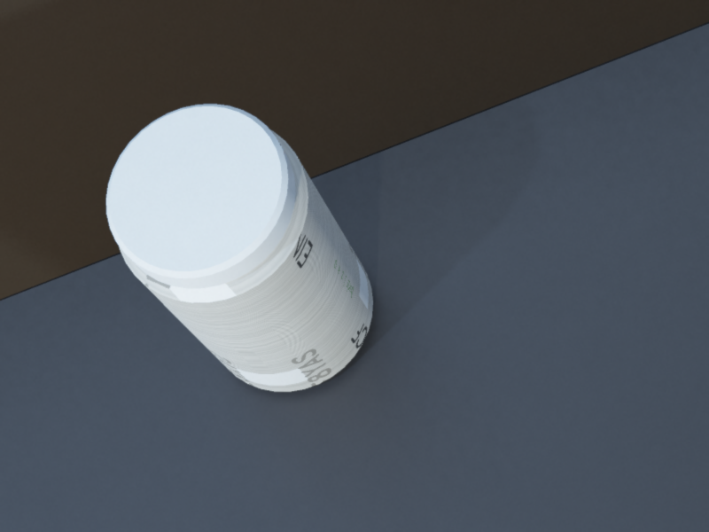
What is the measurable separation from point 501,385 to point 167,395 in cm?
15.6

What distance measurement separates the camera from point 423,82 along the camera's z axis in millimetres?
1318

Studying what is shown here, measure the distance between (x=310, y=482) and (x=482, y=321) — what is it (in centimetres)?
10.6

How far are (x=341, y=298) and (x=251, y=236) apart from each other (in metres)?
0.092

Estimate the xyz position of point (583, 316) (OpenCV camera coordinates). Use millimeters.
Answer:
(102, 23, 674)

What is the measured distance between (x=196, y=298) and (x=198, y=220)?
0.031 meters

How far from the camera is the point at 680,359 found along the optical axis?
65.7 centimetres

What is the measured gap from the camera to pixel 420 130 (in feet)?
4.573

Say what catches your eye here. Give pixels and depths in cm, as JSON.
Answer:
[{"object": "jar", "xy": [240, 246], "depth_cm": 56.0}]

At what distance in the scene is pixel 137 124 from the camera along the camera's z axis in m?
1.241

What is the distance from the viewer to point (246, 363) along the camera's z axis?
65.1 centimetres

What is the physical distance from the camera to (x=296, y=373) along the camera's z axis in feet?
2.182

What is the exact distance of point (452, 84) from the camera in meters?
1.338

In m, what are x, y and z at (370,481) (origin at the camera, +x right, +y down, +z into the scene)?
(0.007, 0.095, 0.668)

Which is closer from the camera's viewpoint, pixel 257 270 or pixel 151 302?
pixel 257 270

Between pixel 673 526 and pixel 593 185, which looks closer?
pixel 673 526

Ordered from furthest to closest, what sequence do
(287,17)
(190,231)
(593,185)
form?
(287,17) > (593,185) > (190,231)

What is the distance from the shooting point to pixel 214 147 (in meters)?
0.578
